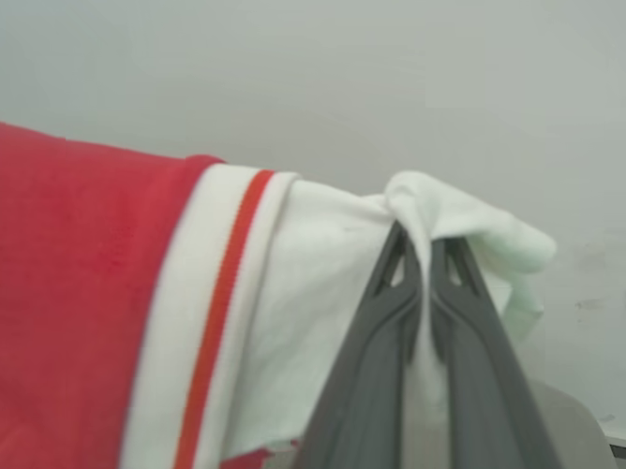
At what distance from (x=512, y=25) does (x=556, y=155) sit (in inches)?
6.93

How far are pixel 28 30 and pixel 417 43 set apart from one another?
20.76 inches

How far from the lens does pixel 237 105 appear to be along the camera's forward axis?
645 millimetres

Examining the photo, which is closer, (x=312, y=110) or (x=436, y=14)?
(x=436, y=14)

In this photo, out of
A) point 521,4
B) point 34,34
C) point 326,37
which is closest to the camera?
point 521,4

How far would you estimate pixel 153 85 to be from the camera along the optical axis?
0.671 m

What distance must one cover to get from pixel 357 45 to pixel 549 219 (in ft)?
1.145

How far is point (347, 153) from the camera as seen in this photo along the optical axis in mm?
633

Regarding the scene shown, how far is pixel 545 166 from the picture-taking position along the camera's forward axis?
1.799 feet

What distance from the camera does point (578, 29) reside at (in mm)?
450

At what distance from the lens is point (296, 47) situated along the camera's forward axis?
1.884ft

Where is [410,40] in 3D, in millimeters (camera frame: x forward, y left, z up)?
(522, -114, 233)

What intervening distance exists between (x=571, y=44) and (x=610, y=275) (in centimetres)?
34.9

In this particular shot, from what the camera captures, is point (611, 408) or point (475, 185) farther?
point (611, 408)

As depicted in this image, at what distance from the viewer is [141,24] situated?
2.057ft

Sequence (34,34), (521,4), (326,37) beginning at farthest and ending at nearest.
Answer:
1. (34,34)
2. (326,37)
3. (521,4)

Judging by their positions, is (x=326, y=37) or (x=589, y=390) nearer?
(x=326, y=37)

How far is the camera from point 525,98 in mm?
512

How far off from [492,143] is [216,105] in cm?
37.7

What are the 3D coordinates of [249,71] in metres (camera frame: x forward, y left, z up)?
(0.613, 0.080, 0.213)

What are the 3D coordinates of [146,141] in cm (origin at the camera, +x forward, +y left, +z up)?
(72.6, 23.6, 13.7)

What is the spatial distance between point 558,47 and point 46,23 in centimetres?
66.4

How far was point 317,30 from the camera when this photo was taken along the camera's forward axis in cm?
55.5
